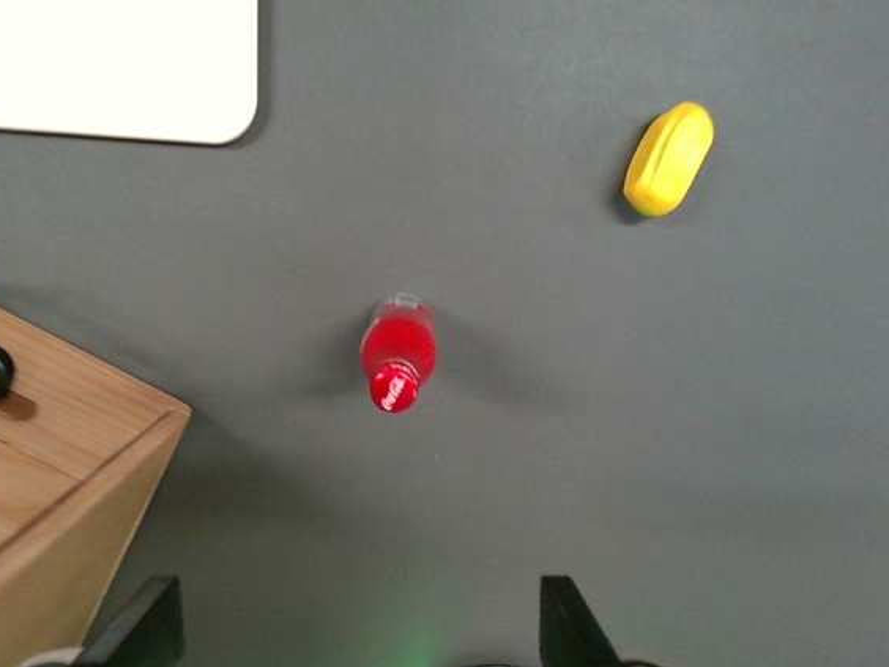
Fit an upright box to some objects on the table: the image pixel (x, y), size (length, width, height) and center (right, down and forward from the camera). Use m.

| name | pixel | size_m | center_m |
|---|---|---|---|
| red soda bottle | [398, 353] | [0.048, 0.044, 0.183] | [-0.032, 0.001, 0.423] |
| yellow plastic object | [669, 156] | [0.080, 0.041, 0.046] | [0.160, -0.130, 0.479] |

